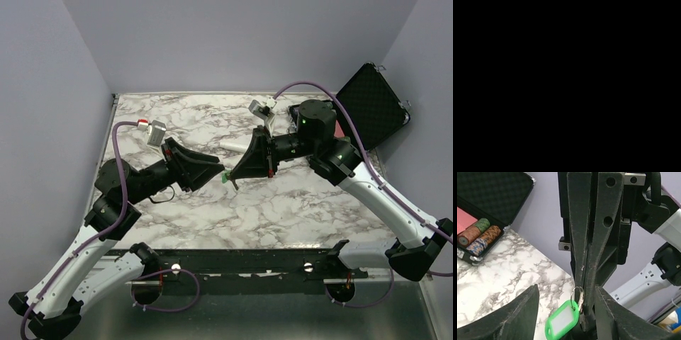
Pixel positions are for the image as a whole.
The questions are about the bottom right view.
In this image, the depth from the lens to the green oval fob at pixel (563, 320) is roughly 169 mm.
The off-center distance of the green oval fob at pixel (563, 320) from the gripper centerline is 3 mm to the left.
